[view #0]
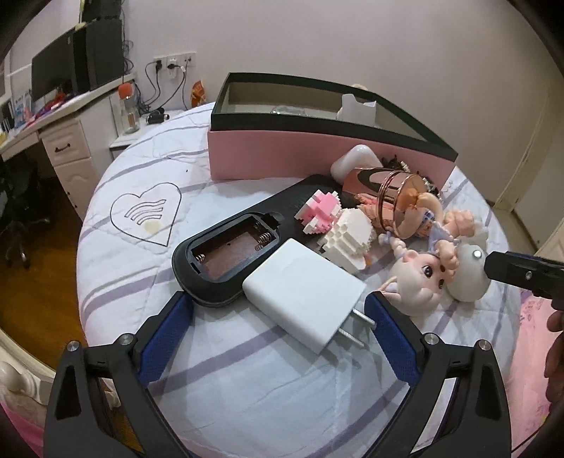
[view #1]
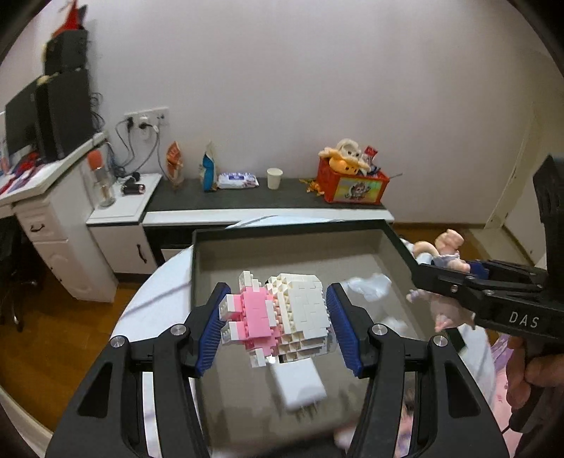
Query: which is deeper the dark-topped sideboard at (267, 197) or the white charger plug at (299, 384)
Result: the dark-topped sideboard
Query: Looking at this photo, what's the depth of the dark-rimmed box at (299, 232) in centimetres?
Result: approx. 28.7 centimeters
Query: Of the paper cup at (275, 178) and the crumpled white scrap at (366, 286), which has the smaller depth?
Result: the crumpled white scrap
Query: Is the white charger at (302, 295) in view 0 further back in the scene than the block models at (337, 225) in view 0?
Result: no
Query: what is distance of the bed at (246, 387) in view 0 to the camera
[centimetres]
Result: approx. 8.1 centimeters
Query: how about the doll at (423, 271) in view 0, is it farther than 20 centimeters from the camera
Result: no
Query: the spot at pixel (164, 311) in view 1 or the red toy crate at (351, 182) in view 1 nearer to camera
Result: the spot at pixel (164, 311) in view 1
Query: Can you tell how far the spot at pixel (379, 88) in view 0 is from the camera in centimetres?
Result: approx. 97.6 centimeters
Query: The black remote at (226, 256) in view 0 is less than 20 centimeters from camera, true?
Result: yes
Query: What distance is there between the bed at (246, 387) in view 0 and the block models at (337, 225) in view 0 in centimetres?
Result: approx. 10.1 centimeters
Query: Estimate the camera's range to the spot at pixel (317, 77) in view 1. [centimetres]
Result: approx. 81.9 centimeters
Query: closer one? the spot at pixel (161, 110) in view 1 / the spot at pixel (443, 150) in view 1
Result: the spot at pixel (161, 110) in view 1
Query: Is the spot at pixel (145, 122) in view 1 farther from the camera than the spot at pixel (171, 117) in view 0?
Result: no
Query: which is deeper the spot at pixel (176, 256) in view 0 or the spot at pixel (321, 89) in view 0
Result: the spot at pixel (321, 89) in view 0
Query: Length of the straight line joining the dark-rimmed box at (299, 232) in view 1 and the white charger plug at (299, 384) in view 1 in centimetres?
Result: approx. 18.6 centimeters
